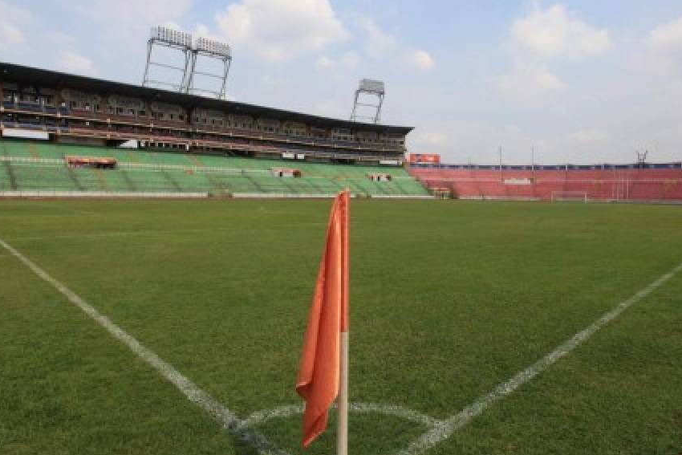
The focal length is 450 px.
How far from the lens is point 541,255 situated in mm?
10668

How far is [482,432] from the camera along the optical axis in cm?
295

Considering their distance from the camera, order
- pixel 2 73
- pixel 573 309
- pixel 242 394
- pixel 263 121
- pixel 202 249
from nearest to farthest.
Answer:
pixel 242 394
pixel 573 309
pixel 202 249
pixel 2 73
pixel 263 121

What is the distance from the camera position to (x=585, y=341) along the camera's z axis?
15.4 ft

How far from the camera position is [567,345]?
4.56 metres

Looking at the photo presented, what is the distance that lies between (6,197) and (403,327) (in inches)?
1676

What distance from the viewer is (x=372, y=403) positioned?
342cm

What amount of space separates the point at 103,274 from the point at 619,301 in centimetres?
834

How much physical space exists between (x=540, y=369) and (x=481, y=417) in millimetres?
1134

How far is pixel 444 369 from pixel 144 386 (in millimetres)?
2520

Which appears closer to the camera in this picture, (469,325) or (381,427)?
(381,427)

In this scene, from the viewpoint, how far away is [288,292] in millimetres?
6912

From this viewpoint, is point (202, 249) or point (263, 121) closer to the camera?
point (202, 249)

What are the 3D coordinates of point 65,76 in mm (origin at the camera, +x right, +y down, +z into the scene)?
(-29838, -16409, 49403)

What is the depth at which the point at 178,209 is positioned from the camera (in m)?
28.1

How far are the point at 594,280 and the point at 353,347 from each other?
5.45 m

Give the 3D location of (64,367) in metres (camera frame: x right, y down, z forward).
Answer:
(-2.42, 1.22, 4.06)

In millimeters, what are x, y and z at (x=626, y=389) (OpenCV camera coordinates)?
(2297, 1302, 3556)

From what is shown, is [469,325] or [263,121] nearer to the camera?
[469,325]

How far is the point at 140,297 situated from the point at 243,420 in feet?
13.0

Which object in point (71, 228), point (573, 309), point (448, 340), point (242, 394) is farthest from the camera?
point (71, 228)

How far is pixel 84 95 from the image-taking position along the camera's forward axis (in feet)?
179

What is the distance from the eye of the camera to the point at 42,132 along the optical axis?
51.2 meters
